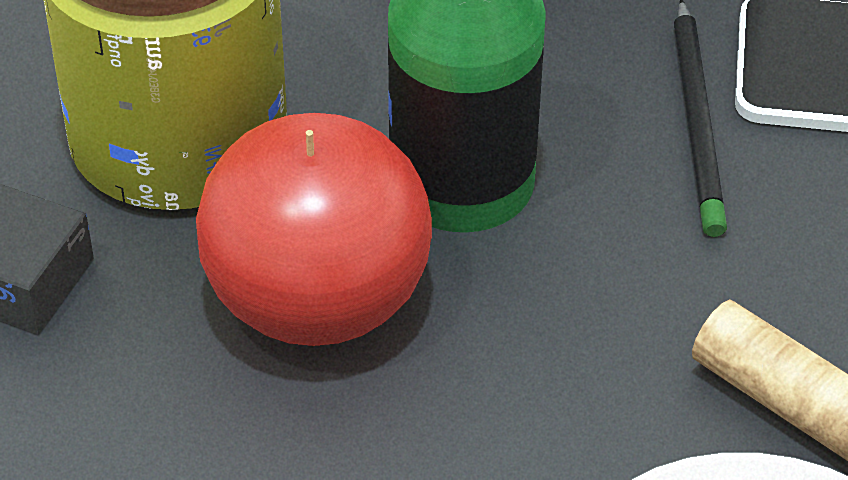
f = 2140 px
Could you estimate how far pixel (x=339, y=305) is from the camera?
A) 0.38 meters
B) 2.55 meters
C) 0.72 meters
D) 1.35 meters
C) 0.72 meters
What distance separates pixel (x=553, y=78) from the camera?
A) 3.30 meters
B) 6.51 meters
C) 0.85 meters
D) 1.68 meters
C) 0.85 meters
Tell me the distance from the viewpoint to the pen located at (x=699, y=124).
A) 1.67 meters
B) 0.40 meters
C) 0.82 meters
C) 0.82 meters
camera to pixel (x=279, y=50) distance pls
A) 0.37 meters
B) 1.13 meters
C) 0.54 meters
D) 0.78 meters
D) 0.78 meters
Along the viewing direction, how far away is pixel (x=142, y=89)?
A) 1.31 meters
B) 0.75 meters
B) 0.75 meters
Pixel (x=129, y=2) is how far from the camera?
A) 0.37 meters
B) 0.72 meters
B) 0.72 meters
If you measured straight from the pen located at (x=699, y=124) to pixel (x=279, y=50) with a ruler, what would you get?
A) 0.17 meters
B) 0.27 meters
A) 0.17 meters
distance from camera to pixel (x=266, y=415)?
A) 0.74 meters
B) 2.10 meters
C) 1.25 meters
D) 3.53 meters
A) 0.74 meters
